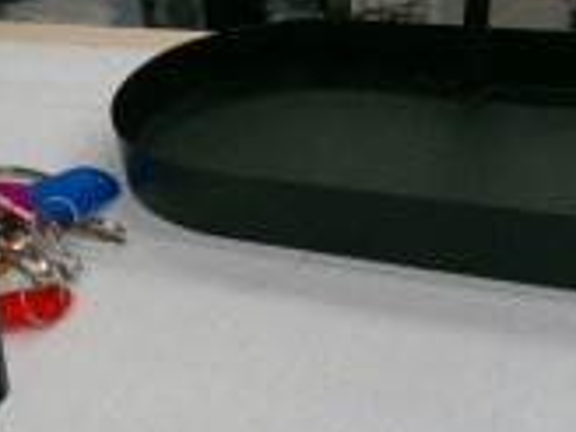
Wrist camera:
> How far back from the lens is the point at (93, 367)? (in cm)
24
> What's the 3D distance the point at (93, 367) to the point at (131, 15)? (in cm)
243
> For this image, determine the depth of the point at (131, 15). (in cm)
252
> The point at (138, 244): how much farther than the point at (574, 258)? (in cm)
5
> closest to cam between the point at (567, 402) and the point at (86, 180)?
point at (567, 402)
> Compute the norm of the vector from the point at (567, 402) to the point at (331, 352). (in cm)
7
